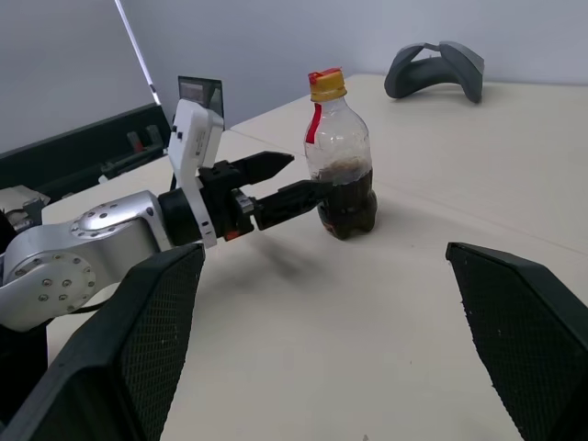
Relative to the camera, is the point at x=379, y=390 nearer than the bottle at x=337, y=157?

yes

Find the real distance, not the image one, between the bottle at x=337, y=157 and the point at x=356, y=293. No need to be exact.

12cm

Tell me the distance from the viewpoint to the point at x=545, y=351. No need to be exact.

6cm

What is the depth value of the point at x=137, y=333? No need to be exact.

6cm

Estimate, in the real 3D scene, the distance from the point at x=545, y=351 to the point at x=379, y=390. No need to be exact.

19cm

